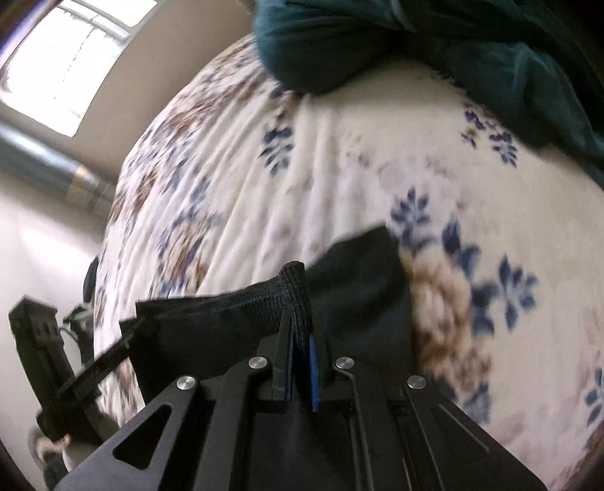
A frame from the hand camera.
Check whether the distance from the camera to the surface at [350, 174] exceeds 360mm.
Nope.
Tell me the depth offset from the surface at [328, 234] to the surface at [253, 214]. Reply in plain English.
The surface at [253, 214] is 58mm farther back.
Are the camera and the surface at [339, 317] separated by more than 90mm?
Yep.
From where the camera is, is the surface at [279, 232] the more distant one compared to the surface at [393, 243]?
Yep.
